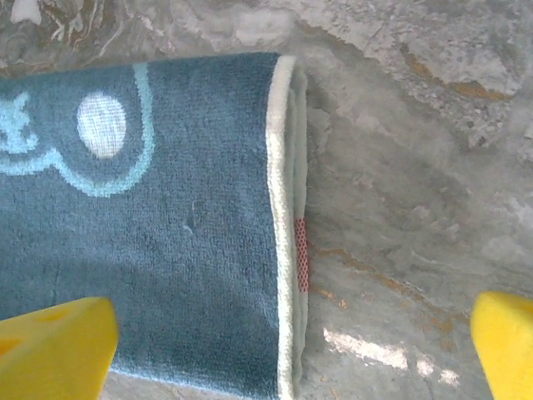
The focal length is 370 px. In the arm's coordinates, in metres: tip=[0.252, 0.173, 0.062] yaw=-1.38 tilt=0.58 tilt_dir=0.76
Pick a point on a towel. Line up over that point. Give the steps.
Towel: pixel (146, 181)
Spot straight below the gripper: (336, 271)
Offset right in the image ≈ -0.072 m
Offset up in the image ≈ 0.034 m
Image right, in the arm's axes = (cos(yaw), sin(yaw)) = (cos(-1.38), sin(-1.38)) = (0.190, -0.982)
Image up, in the arm's axes = (-sin(yaw), cos(yaw)) = (0.982, 0.190)
Move = offset right × image right + offset up × image up = -0.072 × (0.190, -0.982) + 0.034 × (0.982, 0.190) = (0.020, 0.077) m
Target = tip + move = (0.252, 0.173) + (0.020, 0.077) = (0.272, 0.250) m
Length of the move = √(0.020² + 0.077²) = 0.080 m
Lined up already (within 0.02 m)? 0.080 ≥ 0.02, so no
